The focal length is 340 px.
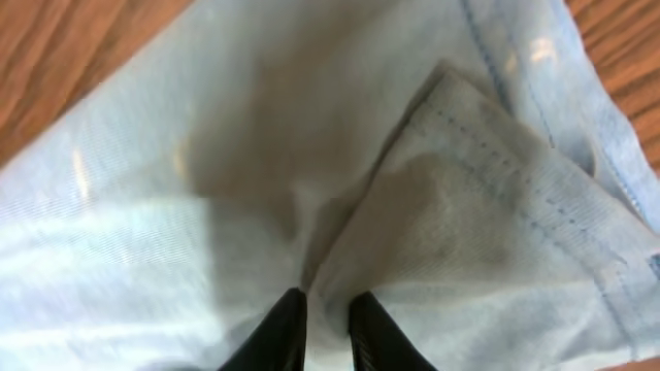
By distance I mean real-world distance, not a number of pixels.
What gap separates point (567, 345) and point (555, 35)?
10.6cm

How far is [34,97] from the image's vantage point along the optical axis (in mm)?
98

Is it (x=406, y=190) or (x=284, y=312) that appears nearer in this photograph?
(x=284, y=312)

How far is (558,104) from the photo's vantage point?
93 millimetres

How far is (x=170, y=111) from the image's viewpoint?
0.095m

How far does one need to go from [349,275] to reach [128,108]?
82 mm

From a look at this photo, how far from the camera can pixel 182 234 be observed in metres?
0.109

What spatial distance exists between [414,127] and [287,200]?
4.4cm

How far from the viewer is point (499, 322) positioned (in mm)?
116

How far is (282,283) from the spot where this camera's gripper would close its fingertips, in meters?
0.025

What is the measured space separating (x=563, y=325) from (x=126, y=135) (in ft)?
0.510

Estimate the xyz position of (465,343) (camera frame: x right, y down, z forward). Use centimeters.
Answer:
(5.0, 5.8, 12.0)

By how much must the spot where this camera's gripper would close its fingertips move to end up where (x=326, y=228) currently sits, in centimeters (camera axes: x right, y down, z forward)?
(0.0, -2.1, 1.2)

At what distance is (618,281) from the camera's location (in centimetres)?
10.9

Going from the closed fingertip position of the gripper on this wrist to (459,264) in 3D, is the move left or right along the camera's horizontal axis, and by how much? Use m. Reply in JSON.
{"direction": "right", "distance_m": 0.041}

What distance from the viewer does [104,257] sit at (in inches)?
4.39

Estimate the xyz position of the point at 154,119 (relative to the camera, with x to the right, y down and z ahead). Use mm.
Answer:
(-49, -19, 95)

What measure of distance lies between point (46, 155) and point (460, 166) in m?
0.121

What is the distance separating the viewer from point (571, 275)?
0.353 feet

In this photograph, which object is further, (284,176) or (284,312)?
(284,176)

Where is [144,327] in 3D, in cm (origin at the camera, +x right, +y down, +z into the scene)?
(-6.8, 5.4, 12.4)

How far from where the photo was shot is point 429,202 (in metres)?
0.099

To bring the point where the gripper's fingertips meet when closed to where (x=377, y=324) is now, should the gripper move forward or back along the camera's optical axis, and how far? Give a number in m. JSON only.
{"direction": "back", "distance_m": 0.025}

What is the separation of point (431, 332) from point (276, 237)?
6.5 cm

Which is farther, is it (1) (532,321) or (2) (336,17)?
(1) (532,321)
